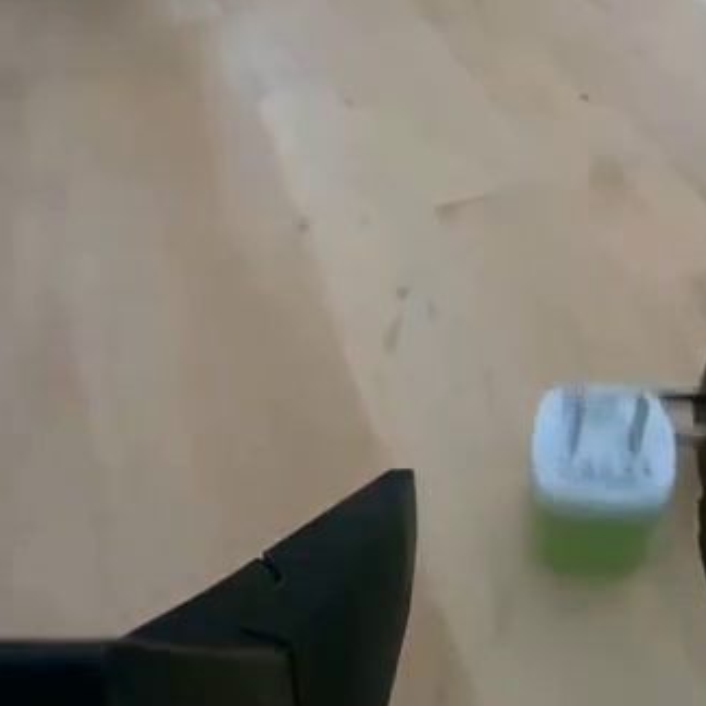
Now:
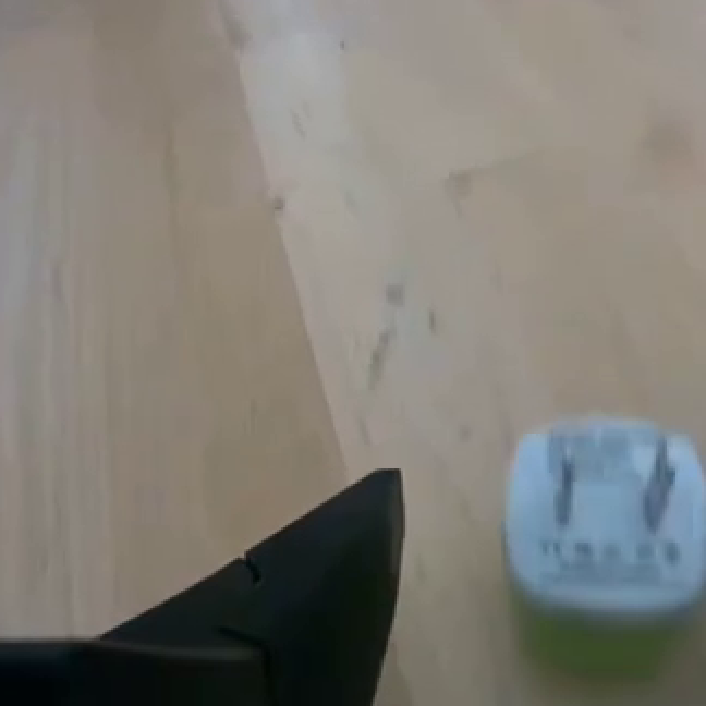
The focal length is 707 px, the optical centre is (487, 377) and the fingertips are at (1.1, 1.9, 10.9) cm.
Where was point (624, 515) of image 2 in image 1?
[615, 444]
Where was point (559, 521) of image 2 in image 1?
[570, 449]
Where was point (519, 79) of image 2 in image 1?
[492, 128]
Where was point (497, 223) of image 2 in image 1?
[480, 241]
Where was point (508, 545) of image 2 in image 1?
[534, 464]
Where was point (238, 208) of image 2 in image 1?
[269, 228]
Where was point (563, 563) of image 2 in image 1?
[572, 475]
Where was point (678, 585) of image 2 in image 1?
[654, 487]
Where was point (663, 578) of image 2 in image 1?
[642, 484]
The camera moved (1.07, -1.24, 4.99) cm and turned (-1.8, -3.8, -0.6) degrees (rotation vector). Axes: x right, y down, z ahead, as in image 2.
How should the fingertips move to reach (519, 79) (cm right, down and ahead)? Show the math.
Match in image 1: (492, 128)
Lens distortion: small
Without the rotation = (492, 128) rotated by (1.8, 3.8, 0.6) degrees = (542, 102)
Parallax in x = 542 - 519 = 23 px
Pixels from centre = 542 - 487 = 55 px
Depth = (focal length · move right - pixels from centre · move ahead) / parallax = (707 · 1.07 - 55 · 4.99) / 23 = (756.49 - 274.45) / 23 = 482.04 / 23 = 21.0 cm
Right of the camera = (x - centre x) · depth / focal length = (519 - 487) · 21.0 / 707 = 1.0 cm
Down from the camera = (y - centre y) · depth / focal length = (79 - 377) · 21.0 / 707 = -8.9 cm
From the fingertips = (right, down, depth) - fingertips = (1.0, -8.9, 21.0) - (1.1, 1.9, 10.9) = (-0.1, -10.8, 10.1) cm
Would closing now pinch that exact spot? no
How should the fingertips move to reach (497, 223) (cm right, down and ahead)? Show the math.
Match in image 1: (480, 241)
Lens distortion: small
Without the rotation = (480, 241) rotated by (1.8, 3.8, 0.6) degrees = (529, 218)
Parallax in x = 529 - 497 = 32 px
Pixels from centre = 529 - 487 = 42 px
Depth = (focal length · move right - pixels from centre · move ahead) / parallax = (707 · 1.07 - 42 · 4.99) / 32 = (756.49 - 209.58) / 32 = 546.91 / 32 = 17.1 cm
Right of the camera = (x - centre x) · depth / focal length = (497 - 487) · 17.1 / 707 = 0.2 cm
Down from the camera = (y - centre y) · depth / focal length = (223 - 377) · 17.1 / 707 = -3.7 cm
From the fingertips = (right, down, depth) - fingertips = (0.2, -3.7, 17.1) - (1.1, 1.9, 10.9) = (-0.9, -5.6, 6.2) cm
Would closing now pinch that exact spot? no
